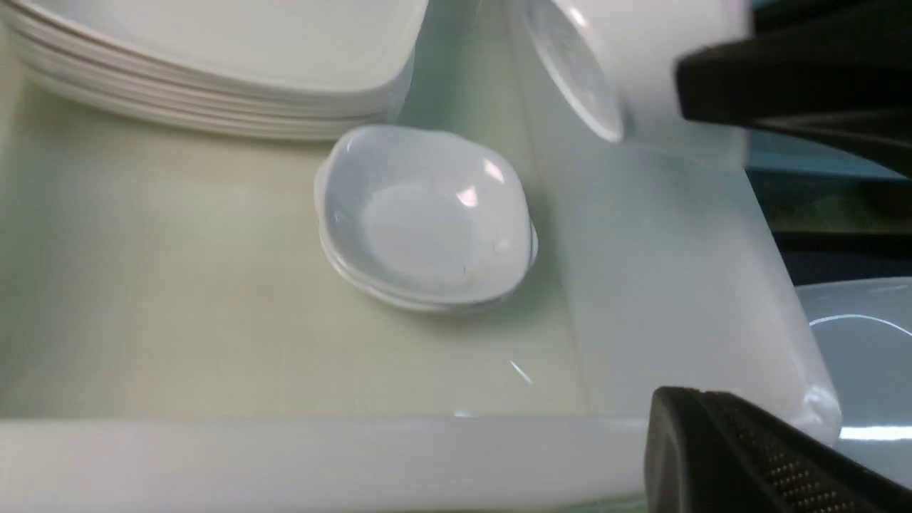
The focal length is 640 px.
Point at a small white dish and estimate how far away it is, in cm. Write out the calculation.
Pixel: (419, 198)
Edge pixels: (316, 205), (531, 226)
Apparent size = √((531 - 316)² + (226 - 205)²) = 216 px
Real size ≈ 12.5 cm
Depth = focal length × real size / apparent size = 640 × 12.5 / 216 = 37.0 cm
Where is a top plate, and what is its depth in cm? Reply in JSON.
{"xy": [261, 43], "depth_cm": 36.8}
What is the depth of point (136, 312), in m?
0.337
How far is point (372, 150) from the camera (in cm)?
38.6
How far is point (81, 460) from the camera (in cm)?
17.4
